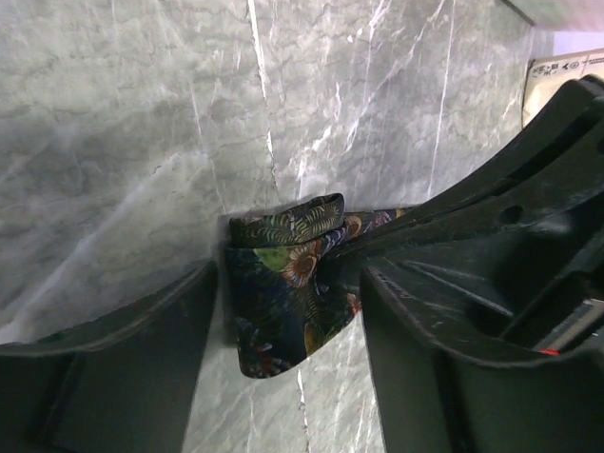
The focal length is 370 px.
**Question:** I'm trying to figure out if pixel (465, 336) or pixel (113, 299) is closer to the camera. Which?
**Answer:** pixel (465, 336)

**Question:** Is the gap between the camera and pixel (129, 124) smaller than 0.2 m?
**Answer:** yes

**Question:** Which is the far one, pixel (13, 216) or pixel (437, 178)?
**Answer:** pixel (437, 178)

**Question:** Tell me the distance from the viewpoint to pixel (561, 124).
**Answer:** 0.127 m

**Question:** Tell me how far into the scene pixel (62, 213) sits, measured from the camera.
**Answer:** 0.113 m

